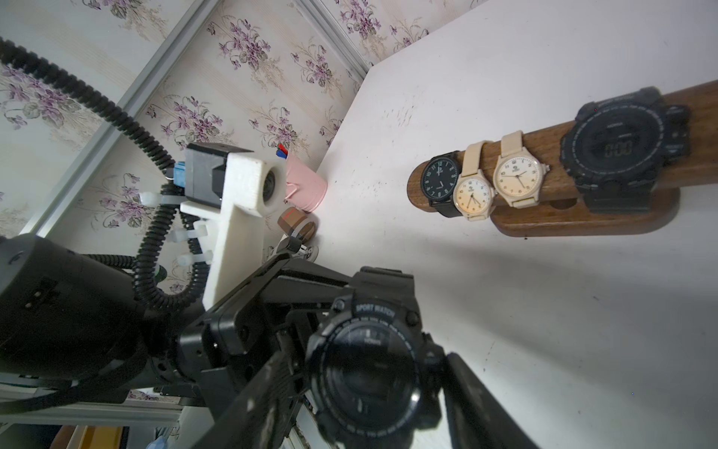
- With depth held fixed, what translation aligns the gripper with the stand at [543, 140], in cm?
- 13.6 centimeters to the right and 5.5 centimeters up
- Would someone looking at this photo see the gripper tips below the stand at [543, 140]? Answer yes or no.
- yes
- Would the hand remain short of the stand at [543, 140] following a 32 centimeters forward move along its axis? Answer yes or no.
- no
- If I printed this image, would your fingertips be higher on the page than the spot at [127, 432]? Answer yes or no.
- yes
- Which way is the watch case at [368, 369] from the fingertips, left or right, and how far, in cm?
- 0.2 centimeters to the right
